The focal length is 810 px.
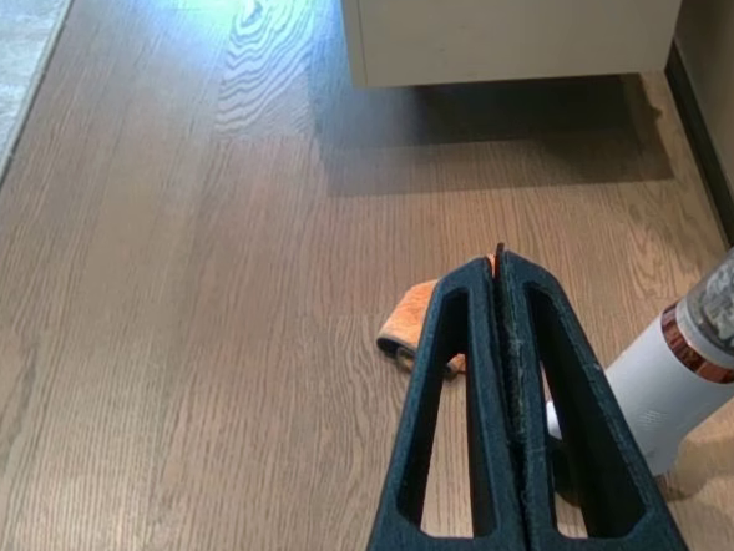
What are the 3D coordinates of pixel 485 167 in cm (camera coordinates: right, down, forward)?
(15.0, -14.0, 103.8)

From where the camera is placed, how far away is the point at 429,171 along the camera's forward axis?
1.041 m

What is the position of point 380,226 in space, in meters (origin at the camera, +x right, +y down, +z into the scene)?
(0.014, -0.060, 0.983)

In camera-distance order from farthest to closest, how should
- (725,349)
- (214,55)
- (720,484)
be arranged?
(214,55) > (720,484) > (725,349)

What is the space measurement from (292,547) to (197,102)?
67.5 cm

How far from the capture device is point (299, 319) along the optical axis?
0.898 meters

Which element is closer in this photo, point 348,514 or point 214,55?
point 348,514

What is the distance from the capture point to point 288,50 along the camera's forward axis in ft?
4.020

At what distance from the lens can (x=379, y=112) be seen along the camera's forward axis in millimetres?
1121

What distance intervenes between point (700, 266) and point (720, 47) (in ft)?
0.848

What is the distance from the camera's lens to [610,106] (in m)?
1.102

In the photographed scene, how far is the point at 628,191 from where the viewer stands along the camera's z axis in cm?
99.5

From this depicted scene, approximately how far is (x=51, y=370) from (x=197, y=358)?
158 millimetres

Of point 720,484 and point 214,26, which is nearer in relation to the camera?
point 720,484

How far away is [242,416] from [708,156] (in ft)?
2.130

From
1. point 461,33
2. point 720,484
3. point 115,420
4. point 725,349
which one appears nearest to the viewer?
point 725,349

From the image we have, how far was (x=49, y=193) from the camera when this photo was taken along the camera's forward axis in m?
1.060

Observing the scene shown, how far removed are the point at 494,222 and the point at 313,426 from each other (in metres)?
0.344

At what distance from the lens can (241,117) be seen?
3.710 ft

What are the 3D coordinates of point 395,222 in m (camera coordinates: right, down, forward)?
(0.032, -0.065, 0.985)

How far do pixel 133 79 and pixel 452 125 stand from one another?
18.76 inches

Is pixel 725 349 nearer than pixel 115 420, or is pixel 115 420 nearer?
pixel 725 349

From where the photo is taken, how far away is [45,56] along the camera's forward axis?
4.102ft
